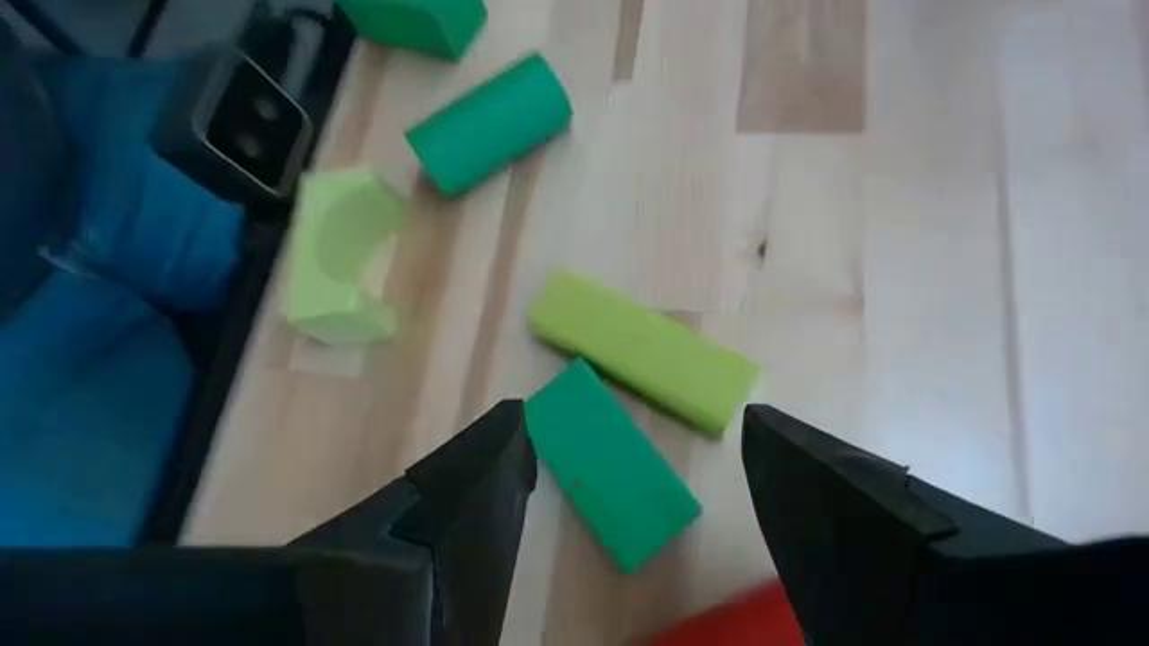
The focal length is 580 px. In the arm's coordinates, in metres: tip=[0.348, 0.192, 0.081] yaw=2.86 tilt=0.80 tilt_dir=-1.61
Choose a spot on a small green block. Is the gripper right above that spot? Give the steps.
Small green block: at (629, 494)
Where the gripper would land: (675, 481)
Offset right in the image ≈ -0.014 m
Offset up in the image ≈ -0.003 m
Image right, in the arm's axes = (cos(yaw), sin(yaw)) = (cos(2.86), sin(2.86)) = (-0.961, 0.278)
Image up, in the arm's axes = (-sin(yaw), cos(yaw)) = (-0.278, -0.961)
Move = offset right × image right + offset up × image up = -0.014 × (-0.961, 0.278) + (-0.003) × (-0.278, -0.961) = (0.014, -0.001) m
New position = tip + move = (0.348, 0.192) + (0.014, -0.001) = (0.362, 0.191) m
Distance to move = √(0.014² + (-0.001)²) = 0.014 m
Lined up (within 0.02 m)? 0.014 < 0.02, so yes
